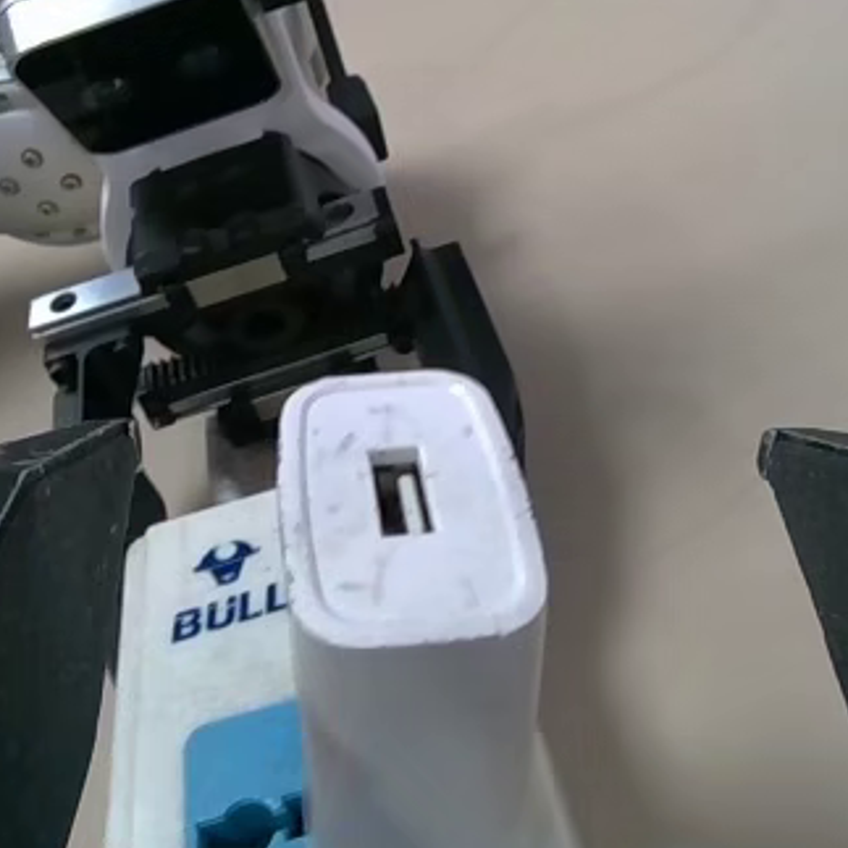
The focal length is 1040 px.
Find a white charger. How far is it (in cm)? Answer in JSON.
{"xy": [413, 550], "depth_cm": 9.7}
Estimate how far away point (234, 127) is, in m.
0.206
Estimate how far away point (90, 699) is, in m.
0.092
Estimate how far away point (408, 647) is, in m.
0.090
